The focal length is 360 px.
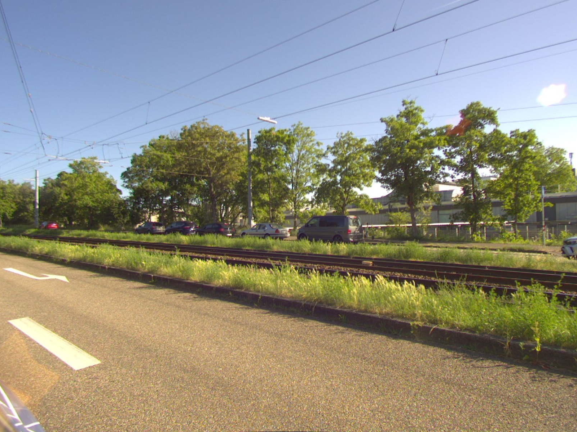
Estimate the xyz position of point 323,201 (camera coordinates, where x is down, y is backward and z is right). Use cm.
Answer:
(-138, -3425, 332)

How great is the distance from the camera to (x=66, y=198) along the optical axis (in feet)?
241

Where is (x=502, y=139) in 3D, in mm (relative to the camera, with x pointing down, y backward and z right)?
(-4697, -22651, 13463)

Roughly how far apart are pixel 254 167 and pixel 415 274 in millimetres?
32591

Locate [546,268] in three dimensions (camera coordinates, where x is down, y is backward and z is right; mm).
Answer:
(1426, -9979, 7162)

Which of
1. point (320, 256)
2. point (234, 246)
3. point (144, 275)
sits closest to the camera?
point (144, 275)

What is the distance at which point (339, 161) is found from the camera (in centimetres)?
3608

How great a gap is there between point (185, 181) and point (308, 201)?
67.7 feet

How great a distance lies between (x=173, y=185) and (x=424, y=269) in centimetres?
5067

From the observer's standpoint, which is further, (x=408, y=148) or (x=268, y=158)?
(x=268, y=158)

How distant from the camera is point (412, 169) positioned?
79.9ft

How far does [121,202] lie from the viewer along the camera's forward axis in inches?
2493

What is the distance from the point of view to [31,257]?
15.2 meters

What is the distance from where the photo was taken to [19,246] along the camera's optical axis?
17294 mm

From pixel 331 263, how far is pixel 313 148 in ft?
91.6

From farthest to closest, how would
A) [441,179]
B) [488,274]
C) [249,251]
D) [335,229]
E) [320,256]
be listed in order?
[441,179]
[335,229]
[249,251]
[320,256]
[488,274]

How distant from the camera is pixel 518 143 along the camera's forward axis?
2342 centimetres

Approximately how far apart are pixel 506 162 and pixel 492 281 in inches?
748

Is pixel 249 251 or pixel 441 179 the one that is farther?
pixel 441 179

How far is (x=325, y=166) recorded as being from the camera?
36.9m

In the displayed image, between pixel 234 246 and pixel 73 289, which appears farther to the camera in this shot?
pixel 234 246

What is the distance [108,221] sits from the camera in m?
62.9

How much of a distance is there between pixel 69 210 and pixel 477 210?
72.8 metres
